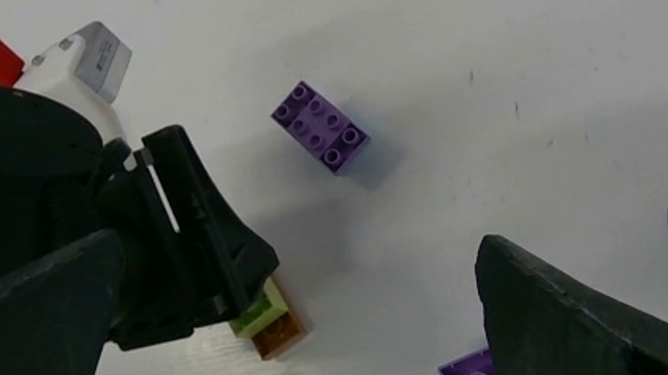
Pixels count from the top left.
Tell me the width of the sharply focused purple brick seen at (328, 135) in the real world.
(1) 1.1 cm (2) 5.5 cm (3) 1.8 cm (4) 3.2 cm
4
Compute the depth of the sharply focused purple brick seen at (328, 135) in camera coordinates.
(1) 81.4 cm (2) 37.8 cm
2
